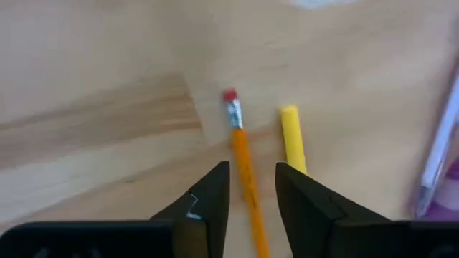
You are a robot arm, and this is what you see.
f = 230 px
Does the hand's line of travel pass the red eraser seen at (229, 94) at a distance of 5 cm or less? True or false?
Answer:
True.
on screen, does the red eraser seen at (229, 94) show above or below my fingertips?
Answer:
The red eraser seen at (229, 94) appears above the fingertips in the image.
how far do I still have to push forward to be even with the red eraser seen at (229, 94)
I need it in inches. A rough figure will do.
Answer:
Around 1 in forward.
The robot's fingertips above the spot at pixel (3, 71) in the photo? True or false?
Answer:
False.
